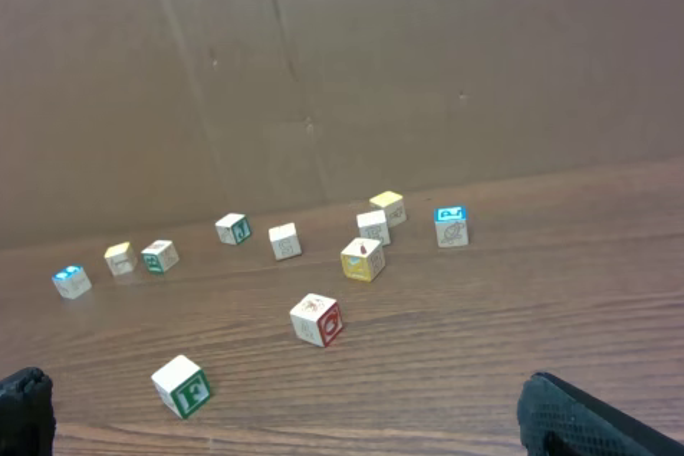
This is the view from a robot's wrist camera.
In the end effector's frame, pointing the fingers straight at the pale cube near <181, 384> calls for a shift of 8.8 cm left and 18.2 cm down.
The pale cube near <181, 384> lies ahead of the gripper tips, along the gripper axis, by 19.4 cm.
